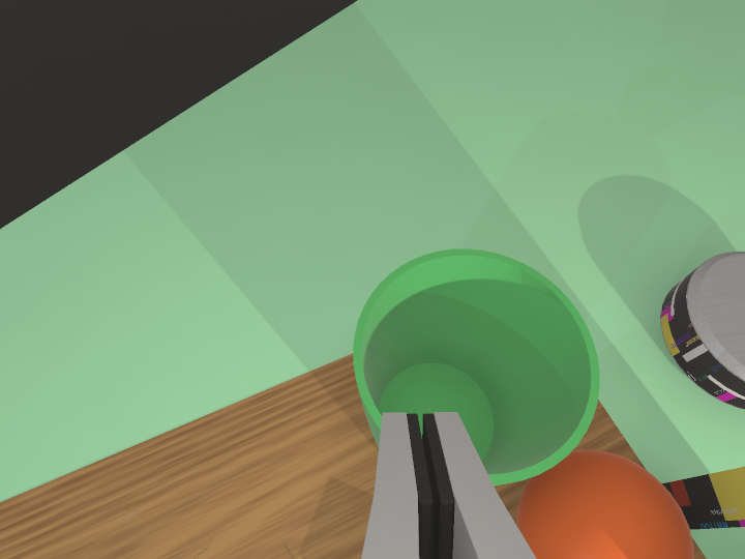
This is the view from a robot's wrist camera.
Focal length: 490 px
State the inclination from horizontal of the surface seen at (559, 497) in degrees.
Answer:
50
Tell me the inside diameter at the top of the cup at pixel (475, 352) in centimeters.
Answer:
7.8
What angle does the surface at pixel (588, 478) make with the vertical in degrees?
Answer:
51
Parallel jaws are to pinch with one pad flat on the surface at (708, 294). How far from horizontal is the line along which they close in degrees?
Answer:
90
